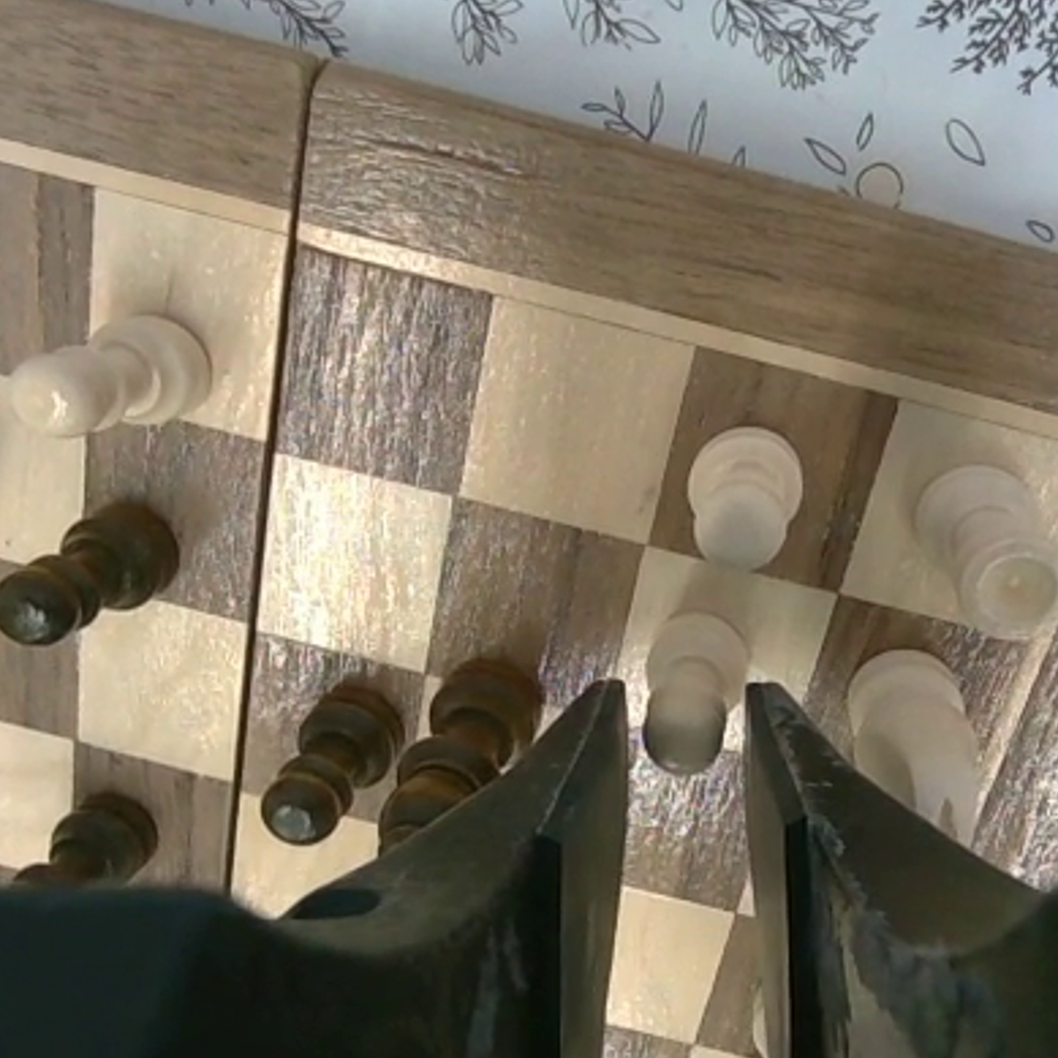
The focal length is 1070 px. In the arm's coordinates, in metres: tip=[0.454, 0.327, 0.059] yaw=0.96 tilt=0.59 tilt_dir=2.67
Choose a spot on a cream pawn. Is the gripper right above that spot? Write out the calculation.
Cream pawn: pixel (686, 681)
Spot straight below the gripper: (678, 713)
Offset right in the image: about 0.002 m
Offset up in the image: about 0.006 m
Image right, in the arm's axes = (cos(yaw), sin(yaw)) = (cos(0.96), sin(0.96)) = (0.574, 0.819)
Image up, in the arm's axes = (-sin(yaw), cos(yaw)) = (-0.819, 0.574)
Move = offset right * image right + offset up * image up = 0.002 * (0.574, 0.819) + 0.006 * (-0.819, 0.574) = (-0.004, 0.005) m
Goal = tip + move = (0.454, 0.327) + (-0.004, 0.005) = (0.450, 0.332) m
Length of the move = sqrt((-0.004)^2 + 0.005^2) = 0.006 m
Lined up (within 0.02 m)? 0.006 < 0.02, so yes
